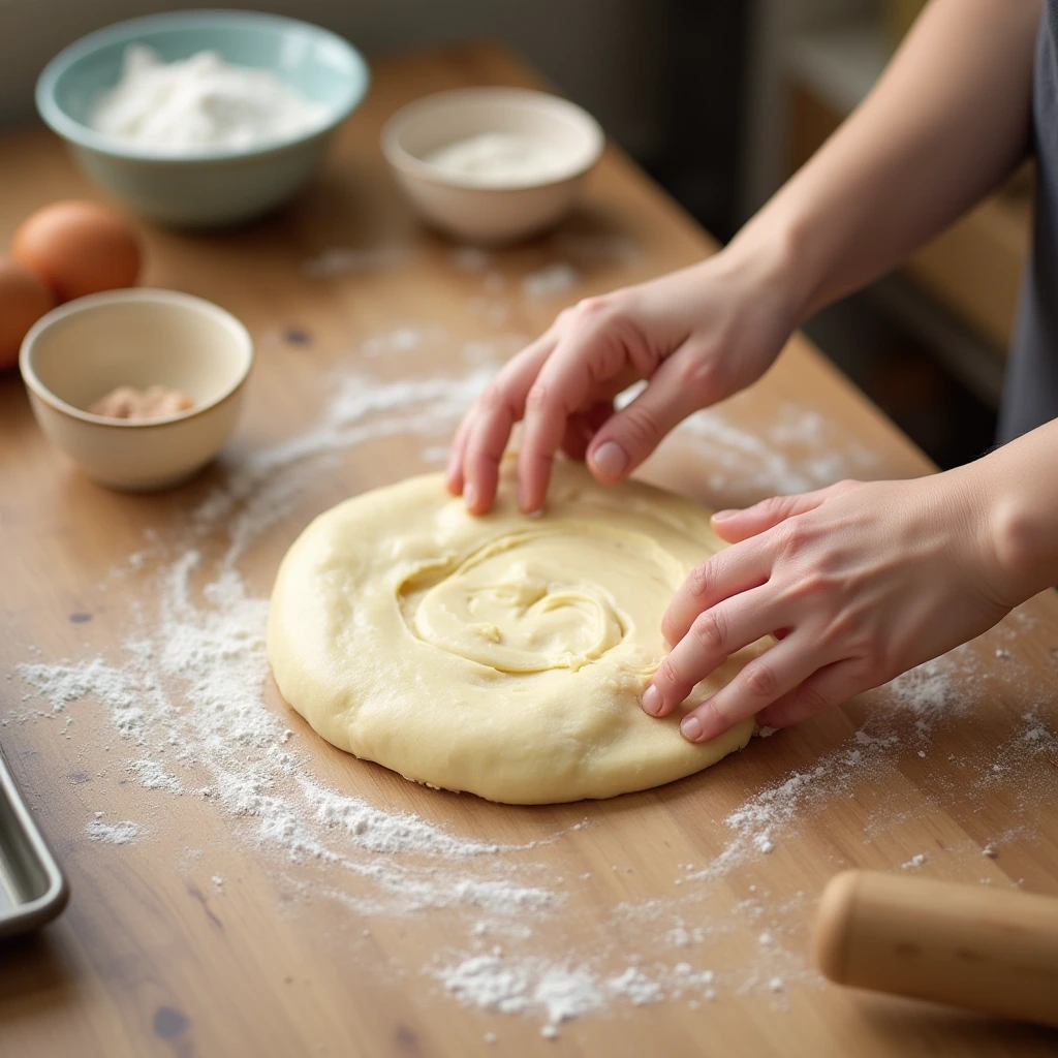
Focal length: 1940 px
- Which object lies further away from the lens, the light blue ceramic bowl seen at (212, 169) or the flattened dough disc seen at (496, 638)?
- the light blue ceramic bowl
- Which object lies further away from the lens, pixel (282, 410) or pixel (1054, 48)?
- pixel (282, 410)
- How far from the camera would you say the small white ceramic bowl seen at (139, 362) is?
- 0.935 m
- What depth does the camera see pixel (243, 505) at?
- 0.901 m
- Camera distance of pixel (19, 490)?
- 0.904 m
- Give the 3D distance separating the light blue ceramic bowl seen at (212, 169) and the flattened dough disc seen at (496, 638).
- 0.346 m
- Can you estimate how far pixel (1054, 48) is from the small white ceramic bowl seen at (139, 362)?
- 0.443 m
